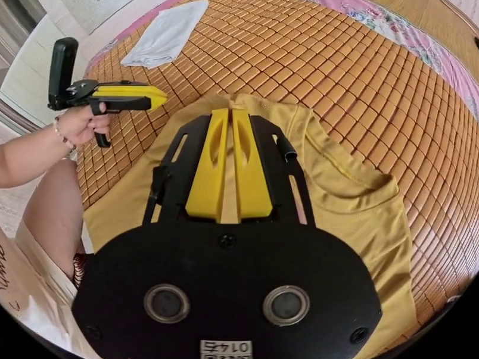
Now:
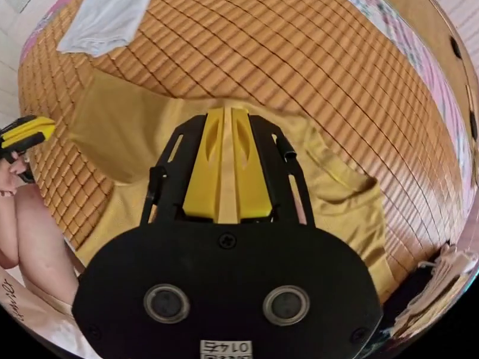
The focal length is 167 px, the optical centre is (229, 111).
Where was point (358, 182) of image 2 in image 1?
[369, 177]
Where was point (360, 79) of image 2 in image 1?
[366, 80]
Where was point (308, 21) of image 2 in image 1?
[312, 38]
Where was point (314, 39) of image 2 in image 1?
[317, 50]
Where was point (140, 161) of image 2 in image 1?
[163, 139]
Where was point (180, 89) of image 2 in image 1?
[203, 89]
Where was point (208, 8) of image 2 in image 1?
[231, 36]
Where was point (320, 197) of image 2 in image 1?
[324, 188]
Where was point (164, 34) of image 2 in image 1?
[198, 54]
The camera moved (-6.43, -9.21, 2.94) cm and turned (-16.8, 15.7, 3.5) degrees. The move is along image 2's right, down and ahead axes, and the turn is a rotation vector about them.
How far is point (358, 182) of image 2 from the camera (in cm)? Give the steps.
Same point in image 1: (369, 177)
Lens distortion: too large to triangulate
Depth by eye ~ 20.5 cm
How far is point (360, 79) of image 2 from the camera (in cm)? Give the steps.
Same point in image 1: (366, 80)
Lens distortion: too large to triangulate
Depth by eye ~ 24.2 cm
